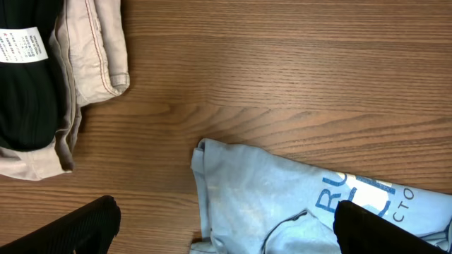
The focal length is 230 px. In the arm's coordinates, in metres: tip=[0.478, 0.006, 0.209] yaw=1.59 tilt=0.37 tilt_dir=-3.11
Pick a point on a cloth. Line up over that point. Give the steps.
Cloth: pixel (269, 196)
Spot straight below the gripper: (226, 139)
Error right in the image ≈ 0.055 m
Error up in the image ≈ -0.069 m
Image right, in the arm's axes = (cos(yaw), sin(yaw)) = (cos(1.59), sin(1.59)) = (-0.019, 1.000)
Image up, in the arm's axes = (-sin(yaw), cos(yaw)) = (-1.000, -0.019)
Move = error right × image right + error up × image up = 0.055 × (-0.019, 1.000) + (-0.069) × (-1.000, -0.019) = (0.068, 0.056) m
Target = tip + move = (0.478, 0.006) + (0.068, 0.056) = (0.546, 0.062) m
Distance to move = √(0.068² + 0.056²) = 0.088 m
Lined up before moving (within 0.02 m)? 0.088 ≥ 0.02, so no
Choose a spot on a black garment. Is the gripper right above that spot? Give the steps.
Black garment: pixel (32, 83)
Spot straight below the gripper: (226, 139)
Error right in the image ≈ -0.170 m
Error up in the image ≈ 0.060 m
Image right, in the arm's axes = (cos(yaw), sin(yaw)) = (cos(1.59), sin(1.59)) = (-0.019, 1.000)
Image up, in the arm's axes = (-sin(yaw), cos(yaw)) = (-1.000, -0.019)
Move = error right × image right + error up × image up = -0.170 × (-0.019, 1.000) + 0.060 × (-1.000, -0.019) = (-0.057, -0.171) m
Target = tip + move = (0.478, 0.006) + (-0.057, -0.171) = (0.421, -0.165) m
Distance to move = √((-0.057)² + (-0.171)²) = 0.180 m
Lined up (within 0.02 m)? 0.180 ≥ 0.02, so no
